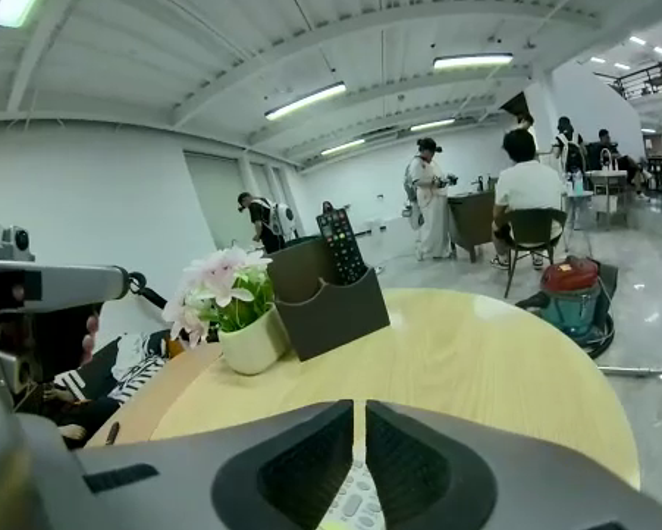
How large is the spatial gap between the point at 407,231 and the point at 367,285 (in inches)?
146.00

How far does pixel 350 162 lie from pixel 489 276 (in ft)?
15.41

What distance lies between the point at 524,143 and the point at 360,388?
1.71m

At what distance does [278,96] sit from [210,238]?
2.34 m

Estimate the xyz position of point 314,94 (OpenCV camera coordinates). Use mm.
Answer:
(-256, -2290, 2660)

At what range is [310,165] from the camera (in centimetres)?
572.5

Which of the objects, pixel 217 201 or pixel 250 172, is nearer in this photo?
pixel 217 201

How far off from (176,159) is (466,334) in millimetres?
3601

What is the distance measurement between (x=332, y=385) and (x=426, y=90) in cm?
523.3

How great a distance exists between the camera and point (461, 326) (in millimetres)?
286

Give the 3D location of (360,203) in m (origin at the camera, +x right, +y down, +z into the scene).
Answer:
(0.751, -1.626, 5.738)

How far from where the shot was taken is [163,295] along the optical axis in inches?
81.38

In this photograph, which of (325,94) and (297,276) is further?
(325,94)

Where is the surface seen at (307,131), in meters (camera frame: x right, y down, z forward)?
(-0.557, -2.968, 4.642)

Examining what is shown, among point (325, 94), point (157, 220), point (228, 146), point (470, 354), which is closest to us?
point (470, 354)

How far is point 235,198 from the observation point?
393.0 cm

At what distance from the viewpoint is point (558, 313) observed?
776 millimetres

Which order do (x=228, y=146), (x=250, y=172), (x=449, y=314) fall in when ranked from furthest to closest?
(x=250, y=172)
(x=228, y=146)
(x=449, y=314)

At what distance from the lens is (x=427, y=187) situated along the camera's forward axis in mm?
2481

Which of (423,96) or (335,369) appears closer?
(335,369)

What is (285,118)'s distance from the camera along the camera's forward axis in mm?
3838

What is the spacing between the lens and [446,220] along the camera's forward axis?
8.631 ft

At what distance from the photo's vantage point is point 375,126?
4.82m
